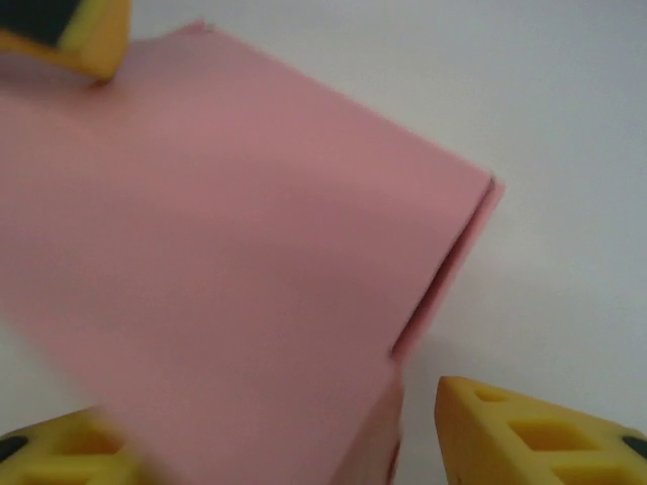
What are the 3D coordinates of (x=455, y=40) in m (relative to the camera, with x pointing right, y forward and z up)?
(0.097, 0.293, 0.151)

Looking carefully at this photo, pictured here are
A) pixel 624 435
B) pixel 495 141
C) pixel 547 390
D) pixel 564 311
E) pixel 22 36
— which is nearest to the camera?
pixel 624 435

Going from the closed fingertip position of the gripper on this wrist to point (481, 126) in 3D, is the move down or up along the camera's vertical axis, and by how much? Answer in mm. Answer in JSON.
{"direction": "up", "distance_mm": 105}

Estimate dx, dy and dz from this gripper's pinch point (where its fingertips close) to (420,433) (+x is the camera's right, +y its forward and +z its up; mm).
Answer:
(30, 37, -28)

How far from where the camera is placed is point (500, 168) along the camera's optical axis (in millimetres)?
216

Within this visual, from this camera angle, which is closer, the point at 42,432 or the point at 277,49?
the point at 42,432

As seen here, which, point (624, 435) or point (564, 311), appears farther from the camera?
point (564, 311)

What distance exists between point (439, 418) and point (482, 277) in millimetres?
93

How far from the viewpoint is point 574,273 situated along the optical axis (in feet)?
0.593

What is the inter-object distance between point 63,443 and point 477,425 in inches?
2.76

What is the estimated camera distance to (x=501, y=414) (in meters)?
0.071

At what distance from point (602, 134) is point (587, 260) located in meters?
0.112

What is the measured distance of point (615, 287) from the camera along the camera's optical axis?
17.9 cm

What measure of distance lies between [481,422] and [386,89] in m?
0.216

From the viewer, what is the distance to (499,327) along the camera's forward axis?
6.23 inches

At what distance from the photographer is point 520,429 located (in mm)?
70

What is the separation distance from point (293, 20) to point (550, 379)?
0.268 meters

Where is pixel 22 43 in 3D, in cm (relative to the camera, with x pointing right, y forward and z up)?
(-6.8, 8.7, 4.4)

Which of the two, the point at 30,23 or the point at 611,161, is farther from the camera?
the point at 611,161

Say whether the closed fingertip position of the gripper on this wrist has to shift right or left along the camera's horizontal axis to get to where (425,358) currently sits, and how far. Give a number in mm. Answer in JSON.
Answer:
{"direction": "right", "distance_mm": 36}

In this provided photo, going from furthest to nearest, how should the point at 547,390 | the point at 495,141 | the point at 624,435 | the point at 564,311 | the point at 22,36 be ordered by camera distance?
the point at 495,141 > the point at 564,311 > the point at 547,390 > the point at 22,36 > the point at 624,435

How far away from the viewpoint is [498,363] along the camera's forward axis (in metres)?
0.149

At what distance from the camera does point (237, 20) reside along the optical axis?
0.267m

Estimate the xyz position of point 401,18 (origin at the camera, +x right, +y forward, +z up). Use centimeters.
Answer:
(5.9, 30.1, 17.2)

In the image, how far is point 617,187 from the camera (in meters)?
0.221

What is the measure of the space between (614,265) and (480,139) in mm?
95

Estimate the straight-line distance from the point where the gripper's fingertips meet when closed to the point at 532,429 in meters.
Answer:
0.043
